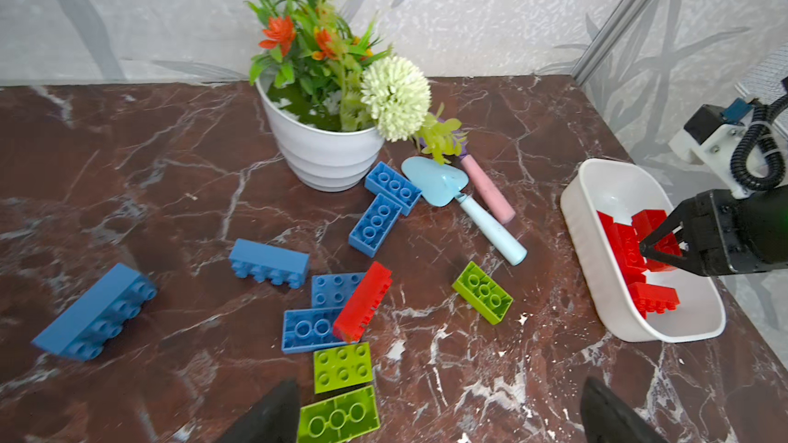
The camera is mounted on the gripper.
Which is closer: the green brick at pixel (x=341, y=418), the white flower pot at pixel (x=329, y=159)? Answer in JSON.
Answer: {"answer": "green brick"}
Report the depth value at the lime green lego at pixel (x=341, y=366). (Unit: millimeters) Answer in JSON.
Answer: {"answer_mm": 273}
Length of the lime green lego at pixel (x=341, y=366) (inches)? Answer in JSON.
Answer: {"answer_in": 1.9}
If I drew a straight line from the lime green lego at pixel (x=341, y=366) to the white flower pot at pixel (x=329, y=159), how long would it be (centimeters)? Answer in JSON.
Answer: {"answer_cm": 17.8}
